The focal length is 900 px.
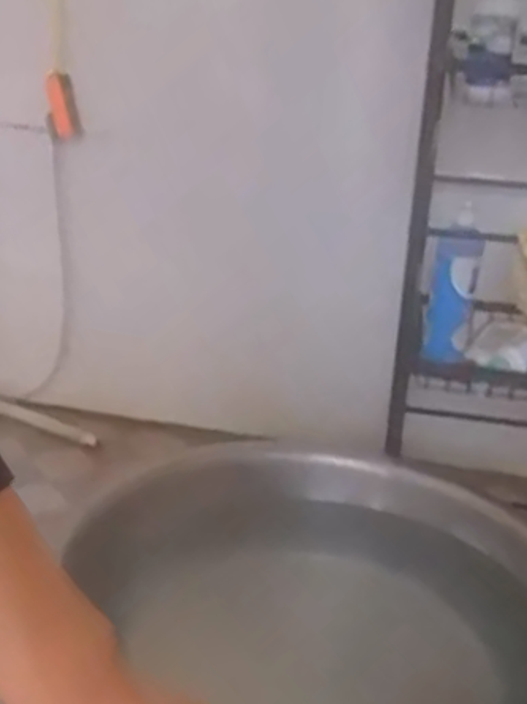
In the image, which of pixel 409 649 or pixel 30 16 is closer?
pixel 409 649

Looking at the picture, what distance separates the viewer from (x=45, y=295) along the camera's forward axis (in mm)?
1824

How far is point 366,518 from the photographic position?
1.453 meters

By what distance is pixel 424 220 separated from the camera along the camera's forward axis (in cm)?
149.5

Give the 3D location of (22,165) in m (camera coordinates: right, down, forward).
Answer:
(-0.445, -0.338, 1.741)

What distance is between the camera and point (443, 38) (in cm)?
136.5

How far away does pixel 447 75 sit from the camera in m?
1.371

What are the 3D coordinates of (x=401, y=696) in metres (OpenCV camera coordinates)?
(0.208, 0.519, 1.295)

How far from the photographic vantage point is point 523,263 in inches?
51.40

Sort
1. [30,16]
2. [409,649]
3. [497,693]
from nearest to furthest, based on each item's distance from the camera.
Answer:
[497,693] → [409,649] → [30,16]

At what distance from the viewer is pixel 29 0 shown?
1661mm

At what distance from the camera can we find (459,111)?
1.503 m

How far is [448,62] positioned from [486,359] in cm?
46.5

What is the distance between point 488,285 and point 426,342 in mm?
171

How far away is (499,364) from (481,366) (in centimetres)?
2.9

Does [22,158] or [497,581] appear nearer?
[497,581]

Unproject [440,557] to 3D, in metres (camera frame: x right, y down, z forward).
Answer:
(0.272, 0.315, 1.343)

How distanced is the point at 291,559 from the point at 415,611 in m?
0.256

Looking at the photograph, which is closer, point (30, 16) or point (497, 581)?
point (497, 581)

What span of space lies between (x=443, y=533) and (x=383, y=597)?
13.8 cm

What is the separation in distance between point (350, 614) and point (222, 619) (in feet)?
0.770

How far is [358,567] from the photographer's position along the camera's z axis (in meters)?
1.422

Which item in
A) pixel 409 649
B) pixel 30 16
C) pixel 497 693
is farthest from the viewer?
pixel 30 16
